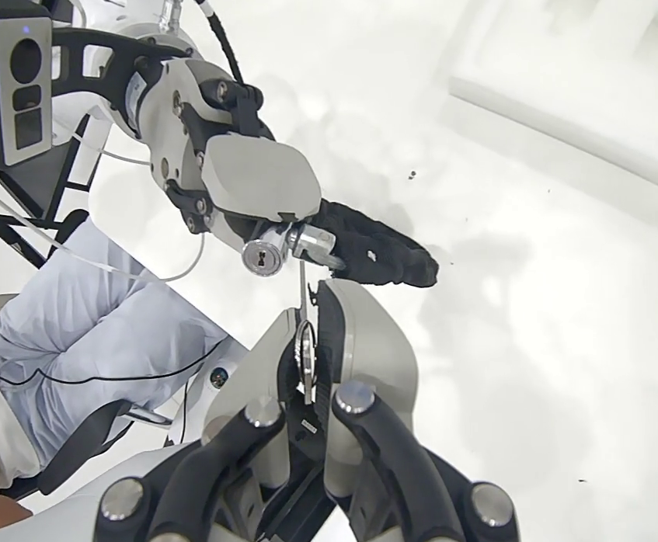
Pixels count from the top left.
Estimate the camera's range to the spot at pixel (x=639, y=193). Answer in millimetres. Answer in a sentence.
The spot at pixel (x=639, y=193) is at a depth of 342 millimetres.

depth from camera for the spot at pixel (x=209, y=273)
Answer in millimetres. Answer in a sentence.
From the viewpoint of this photo, the spot at pixel (x=209, y=273) is 526 millimetres away.

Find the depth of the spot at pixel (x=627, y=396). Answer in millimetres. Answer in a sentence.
Looking through the camera, the spot at pixel (x=627, y=396) is about 338 millimetres away.

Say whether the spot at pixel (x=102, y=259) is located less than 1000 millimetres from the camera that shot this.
Yep

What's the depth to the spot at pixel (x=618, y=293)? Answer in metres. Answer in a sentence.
From the viewpoint of this photo, the spot at pixel (x=618, y=293) is 0.35 metres away.

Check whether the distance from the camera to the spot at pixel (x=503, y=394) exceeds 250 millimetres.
Yep

